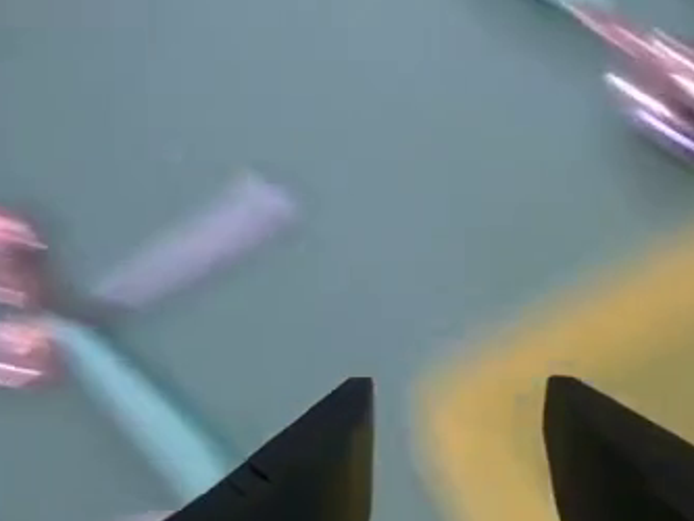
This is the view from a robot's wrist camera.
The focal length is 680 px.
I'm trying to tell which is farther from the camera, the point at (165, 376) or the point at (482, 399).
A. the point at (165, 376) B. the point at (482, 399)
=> A
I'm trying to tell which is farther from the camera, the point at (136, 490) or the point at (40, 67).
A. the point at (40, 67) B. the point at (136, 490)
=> A
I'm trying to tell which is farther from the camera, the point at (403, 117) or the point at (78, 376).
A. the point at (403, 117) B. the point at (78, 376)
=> B
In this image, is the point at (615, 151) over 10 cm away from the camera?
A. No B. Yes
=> B
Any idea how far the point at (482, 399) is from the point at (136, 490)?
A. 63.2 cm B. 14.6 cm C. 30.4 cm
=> B
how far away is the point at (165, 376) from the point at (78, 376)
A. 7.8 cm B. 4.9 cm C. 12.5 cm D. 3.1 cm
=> B
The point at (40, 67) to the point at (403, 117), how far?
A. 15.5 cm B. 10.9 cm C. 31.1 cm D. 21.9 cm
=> D
